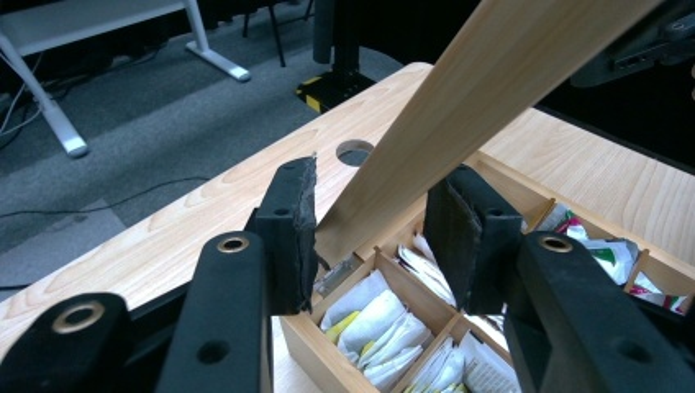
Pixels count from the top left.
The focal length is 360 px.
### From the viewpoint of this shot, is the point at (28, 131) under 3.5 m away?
yes

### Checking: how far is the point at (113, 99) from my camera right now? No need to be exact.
1.7 m

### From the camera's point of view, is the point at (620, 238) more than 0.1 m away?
yes

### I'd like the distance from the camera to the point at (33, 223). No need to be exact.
1.2 m

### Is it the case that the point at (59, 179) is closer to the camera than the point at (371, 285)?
no

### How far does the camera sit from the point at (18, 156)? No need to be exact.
1.4 m

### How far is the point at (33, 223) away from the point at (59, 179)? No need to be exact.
0.2 m

